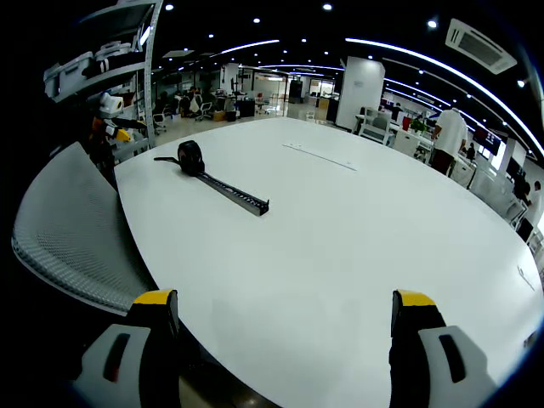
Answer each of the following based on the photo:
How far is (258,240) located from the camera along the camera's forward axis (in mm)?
290

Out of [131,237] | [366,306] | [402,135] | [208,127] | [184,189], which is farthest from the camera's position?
[208,127]

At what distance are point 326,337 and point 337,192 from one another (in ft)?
1.109

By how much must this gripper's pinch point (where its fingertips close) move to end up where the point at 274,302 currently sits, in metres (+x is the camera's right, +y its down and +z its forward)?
(-0.008, 0.057, 0.083)

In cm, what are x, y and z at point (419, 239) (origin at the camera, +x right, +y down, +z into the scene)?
(32.2, 7.0, 31.6)

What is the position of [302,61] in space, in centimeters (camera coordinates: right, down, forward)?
(86.3, -535.3, 491.4)

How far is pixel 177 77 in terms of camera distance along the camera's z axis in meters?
4.415

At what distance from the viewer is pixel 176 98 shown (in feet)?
14.750

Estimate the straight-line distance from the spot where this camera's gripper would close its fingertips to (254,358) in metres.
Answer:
0.109

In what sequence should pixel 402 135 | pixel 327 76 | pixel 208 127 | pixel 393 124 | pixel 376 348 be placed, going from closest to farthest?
pixel 376 348
pixel 402 135
pixel 393 124
pixel 208 127
pixel 327 76

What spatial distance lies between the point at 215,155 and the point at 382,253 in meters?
0.552

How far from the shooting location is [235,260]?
0.255 meters

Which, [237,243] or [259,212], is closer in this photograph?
[237,243]

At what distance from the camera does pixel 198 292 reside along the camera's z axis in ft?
0.670

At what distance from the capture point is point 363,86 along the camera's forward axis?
153.88 inches

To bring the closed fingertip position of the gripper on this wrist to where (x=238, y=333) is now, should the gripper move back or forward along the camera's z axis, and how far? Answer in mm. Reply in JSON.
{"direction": "forward", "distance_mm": 44}

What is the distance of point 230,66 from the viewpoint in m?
4.855

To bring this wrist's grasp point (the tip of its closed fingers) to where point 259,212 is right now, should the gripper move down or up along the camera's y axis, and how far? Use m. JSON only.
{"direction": "up", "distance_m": 0.056}

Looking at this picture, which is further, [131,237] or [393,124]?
[393,124]

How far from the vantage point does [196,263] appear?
24.0 cm

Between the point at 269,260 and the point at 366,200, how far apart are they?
0.990ft

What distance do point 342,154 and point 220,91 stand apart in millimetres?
5571

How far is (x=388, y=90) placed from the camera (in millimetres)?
4536

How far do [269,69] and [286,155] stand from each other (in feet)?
22.710

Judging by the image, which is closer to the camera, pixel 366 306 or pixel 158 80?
pixel 366 306

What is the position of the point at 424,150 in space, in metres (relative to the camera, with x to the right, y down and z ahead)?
(2.483, -0.999, 2.199)

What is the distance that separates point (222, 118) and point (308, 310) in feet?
16.494
